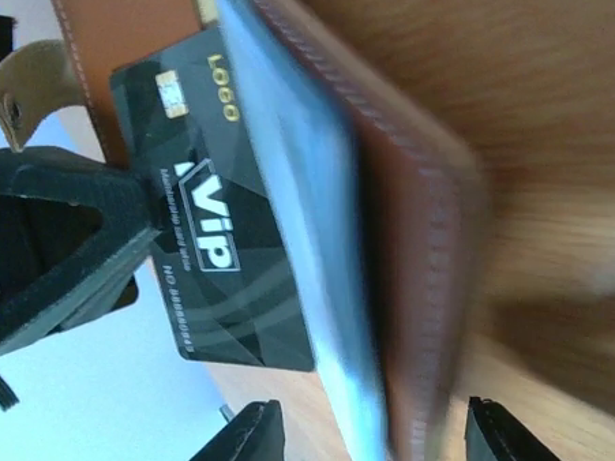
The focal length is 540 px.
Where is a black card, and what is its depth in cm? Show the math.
Location: (221, 266)
Opposite edges: (160, 52), (251, 365)
Size in pixels = sqrt((251 - 160)**2 + (365 - 52)**2) = 326 px
Actual size ~ 8.5 cm
Distance from the camera = focal length * actual size / size in pixels = 540 * 8.5 / 326 = 14.1 cm
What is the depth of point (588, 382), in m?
0.086
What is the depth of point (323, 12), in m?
0.092
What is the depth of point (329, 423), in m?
0.254
